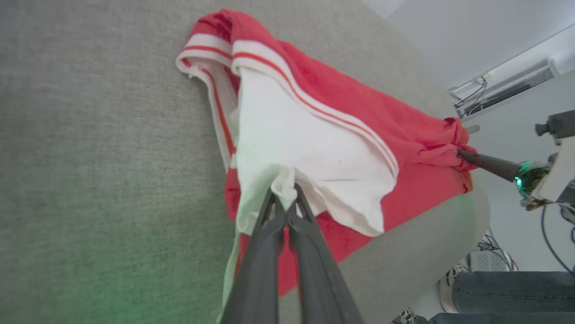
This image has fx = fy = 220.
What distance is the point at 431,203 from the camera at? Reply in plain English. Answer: The distance between the lens and the point at 431,203 is 10.7 in.
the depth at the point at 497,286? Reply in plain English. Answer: The point at 497,286 is at a depth of 24.0 in.
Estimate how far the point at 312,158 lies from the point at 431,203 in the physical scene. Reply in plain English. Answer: distance from the point at 431,203 to the point at 312,158 is roughly 8.9 in
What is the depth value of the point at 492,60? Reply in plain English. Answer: From the viewpoint of this photo, the point at 492,60 is 37.3 in away.
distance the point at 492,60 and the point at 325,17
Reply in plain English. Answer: The point at 325,17 lies at a distance from the point at 492,60 of about 45.4 in.
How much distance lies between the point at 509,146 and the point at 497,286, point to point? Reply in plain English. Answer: The point at 509,146 and the point at 497,286 are 29.6 in apart.
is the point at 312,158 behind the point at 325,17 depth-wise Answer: no
